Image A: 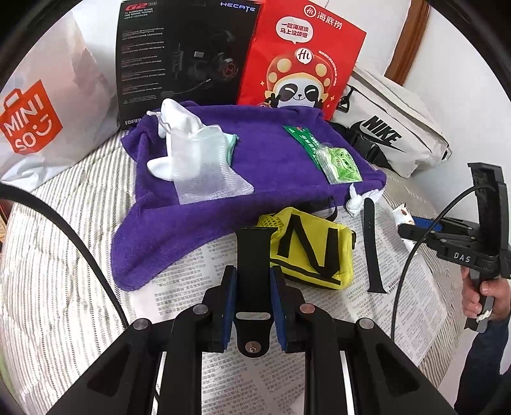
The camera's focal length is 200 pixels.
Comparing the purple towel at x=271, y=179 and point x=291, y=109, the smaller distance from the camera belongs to the purple towel at x=271, y=179.
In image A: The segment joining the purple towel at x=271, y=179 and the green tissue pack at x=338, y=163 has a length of 11.1 cm.
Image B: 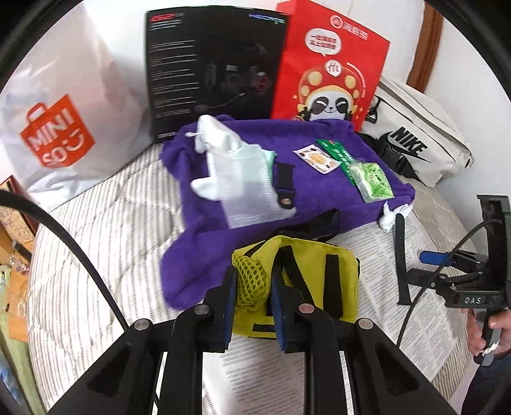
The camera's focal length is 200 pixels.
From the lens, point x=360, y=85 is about 28.1 cm away.
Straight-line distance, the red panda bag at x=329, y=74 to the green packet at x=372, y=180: 20.9 cm.
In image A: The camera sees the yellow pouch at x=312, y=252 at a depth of 17.7 cm.
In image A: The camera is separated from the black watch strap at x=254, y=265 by 12.3 cm.
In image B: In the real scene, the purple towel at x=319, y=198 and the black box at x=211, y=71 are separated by 24.6 cm, point to point.
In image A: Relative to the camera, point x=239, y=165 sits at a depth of 24.8 cm.
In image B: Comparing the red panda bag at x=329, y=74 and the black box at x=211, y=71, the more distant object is the red panda bag.
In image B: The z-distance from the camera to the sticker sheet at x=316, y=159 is 30.1 cm.
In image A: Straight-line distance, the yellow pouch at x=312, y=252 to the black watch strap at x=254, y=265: 7.7 cm.
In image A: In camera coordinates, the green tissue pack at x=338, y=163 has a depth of 26.3 cm.
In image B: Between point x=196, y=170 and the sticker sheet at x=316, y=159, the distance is 19.2 cm.
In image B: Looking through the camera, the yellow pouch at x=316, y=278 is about 13.7 cm away.
